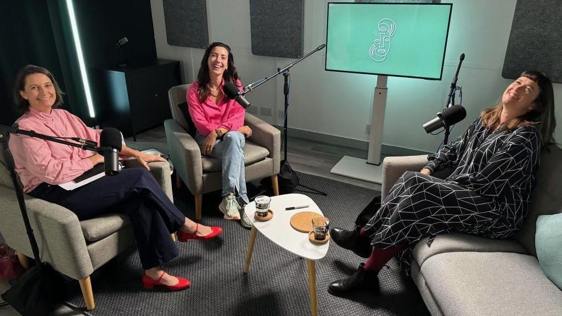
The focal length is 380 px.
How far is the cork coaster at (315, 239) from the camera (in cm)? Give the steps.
Edges: (308, 236), (329, 239)
Physical size parallel to the image plane ≈ 9.5 cm
Apparent size = √((329 - 308)² + (239 - 236)²) = 21 px
Depth = focal length × physical size / apparent size = 380 × 9.5 / 21 = 171.9 cm
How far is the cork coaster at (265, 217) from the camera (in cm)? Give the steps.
Edges: (254, 216), (273, 215)
Physical size parallel to the image plane ≈ 9.3 cm
Apparent size = √((273 - 254)² + (216 - 215)²) = 19 px
Depth = focal length × physical size / apparent size = 380 × 9.3 / 19 = 186.0 cm
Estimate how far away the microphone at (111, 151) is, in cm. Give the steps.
Edges: (112, 127), (107, 175)
Physical size parallel to the image plane ≈ 16.0 cm
Apparent size = √((112 - 107)² + (175 - 127)²) = 48 px
Depth = focal length × physical size / apparent size = 380 × 16.0 / 48 = 126.7 cm
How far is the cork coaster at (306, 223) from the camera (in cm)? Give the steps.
Edges: (291, 216), (323, 216)
Physical size parallel to the image plane ≈ 14.9 cm
Apparent size = 323 - 291 = 32 px
Depth = focal length × physical size / apparent size = 380 × 14.9 / 32 = 176.9 cm
